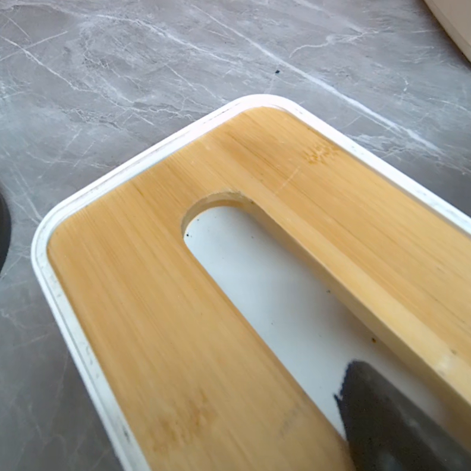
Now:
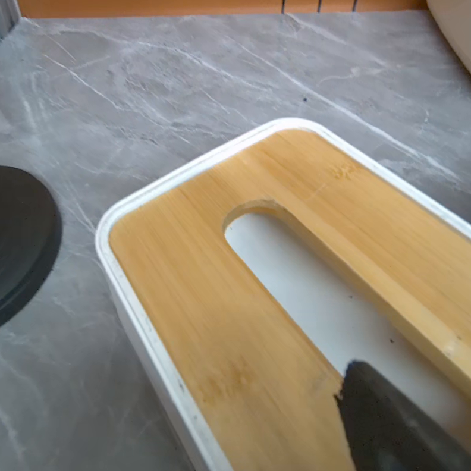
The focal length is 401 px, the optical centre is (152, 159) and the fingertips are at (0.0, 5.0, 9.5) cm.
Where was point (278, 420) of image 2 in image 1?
[243, 469]
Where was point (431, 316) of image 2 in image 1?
[420, 326]
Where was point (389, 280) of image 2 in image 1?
[373, 285]
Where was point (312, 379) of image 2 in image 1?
[284, 414]
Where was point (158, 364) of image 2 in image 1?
[100, 407]
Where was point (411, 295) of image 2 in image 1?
[400, 303]
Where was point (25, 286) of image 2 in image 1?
out of view
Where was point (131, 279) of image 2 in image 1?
[72, 297]
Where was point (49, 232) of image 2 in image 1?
out of view
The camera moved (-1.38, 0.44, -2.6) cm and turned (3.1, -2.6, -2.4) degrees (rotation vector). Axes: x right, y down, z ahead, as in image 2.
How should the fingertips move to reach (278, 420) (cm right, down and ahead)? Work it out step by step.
In image 1: (243, 469)
Lens distortion: small
With the camera's turn undone = (243, 469) rotated by (-3.1, 2.6, 2.4) degrees = (253, 513)
Disparity in y = 513 - 420 = 93 px
Pixels from centre = 513 - 159 = 354 px
Depth = (focal length × move down - pixels from centre × move ahead) / disparity = (401 × 0.44 - 354 × (-2.6)) / 93 = (176.44 - (-920.4)) / 93 = 1096.84 / 93 = 11.8 cm
Right of the camera ≈ 3.7 cm
Down from the camera ≈ 7.2 cm
From the fingertips = (right, down, depth) - fingertips = (3.7, 7.2, 11.8) - (0.0, 5.0, 9.5) = (3.7, 2.2, 2.3) cm
Is that point where the fingertips would close? no
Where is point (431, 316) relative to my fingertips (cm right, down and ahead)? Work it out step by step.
In image 1: (420, 326)
Lens distortion: small
With the camera's turn undone = (420, 326) rotated by (-3.1, 2.6, 2.4) degrees = (446, 370)
Disparity in y = 370 - 316 = 54 px
Pixels from centre = 370 - 159 = 211 px
Depth = (focal length × move down - pixels from centre × move ahead) / disparity = (401 × 0.44 - 211 × (-2.6)) / 54 = (176.44 - (-548.6)) / 54 = 725.04 / 54 = 13.4 cm
Right of the camera ≈ 9.4 cm
Down from the camera ≈ 4.9 cm
From the fingertips = (right, down, depth) - fingertips = (9.4, 4.9, 13.4) - (0.0, 5.0, 9.5) = (9.4, -0.1, 3.9) cm
Is that point where the fingertips would close? no
